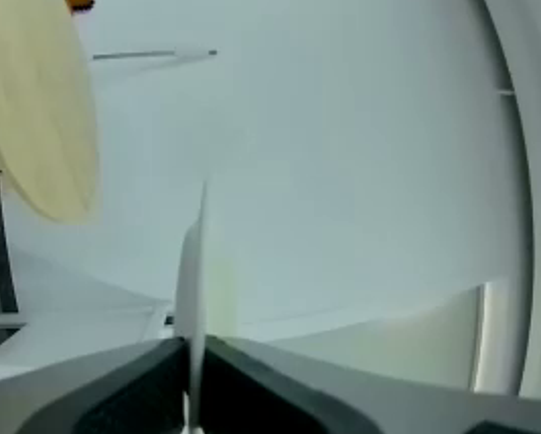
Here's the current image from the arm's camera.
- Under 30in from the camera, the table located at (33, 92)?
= yes
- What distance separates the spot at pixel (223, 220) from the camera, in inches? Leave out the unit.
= 47.8
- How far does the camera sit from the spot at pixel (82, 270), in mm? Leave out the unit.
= 1090
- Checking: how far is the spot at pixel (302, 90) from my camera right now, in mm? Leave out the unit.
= 1255
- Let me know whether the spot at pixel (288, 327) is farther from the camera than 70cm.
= yes
